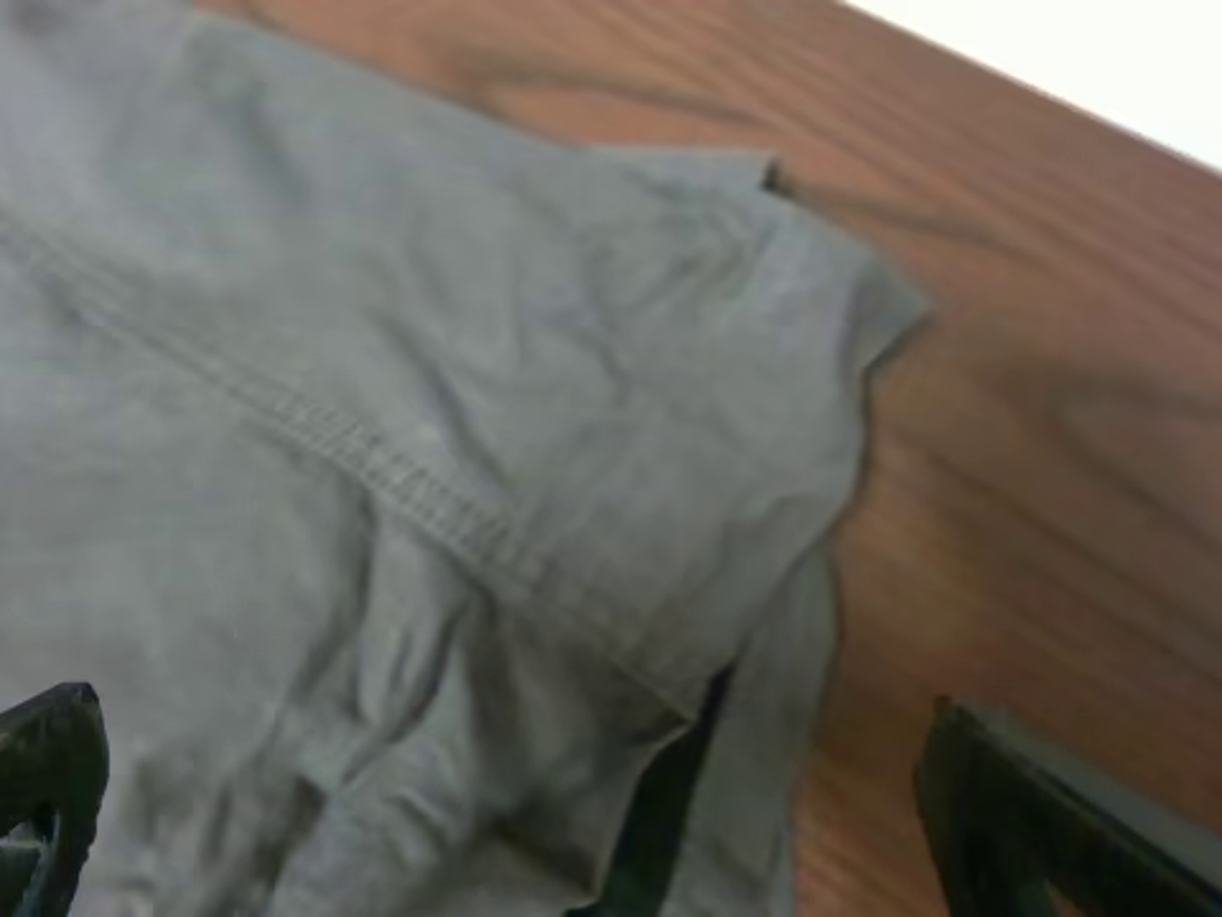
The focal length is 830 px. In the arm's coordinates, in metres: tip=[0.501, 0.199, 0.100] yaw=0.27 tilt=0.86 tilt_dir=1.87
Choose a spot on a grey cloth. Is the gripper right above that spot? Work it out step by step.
Grey cloth: pixel (283, 406)
Going straight down, the gripper lands at: (526, 797)
Gap right in the image ≈ -0.068 m
Gap up in the image ≈ 0.102 m
Image right, in the arm's axes = (cos(yaw), sin(yaw)) = (cos(0.27), sin(0.27)) = (0.964, 0.267)
Image up, in the arm's axes = (-sin(yaw), cos(yaw)) = (-0.267, 0.964)
Move = gap right × image right + gap up × image up = -0.068 × (0.964, 0.267) + 0.102 × (-0.267, 0.964) = (-0.093, 0.080) m
New position = tip + move = (0.501, 0.199) + (-0.093, 0.080) = (0.408, 0.279) m
Distance to move = √((-0.093)² + 0.080²) = 0.123 m
Lined up (within 0.02 m)? 0.123 ≥ 0.02, so no
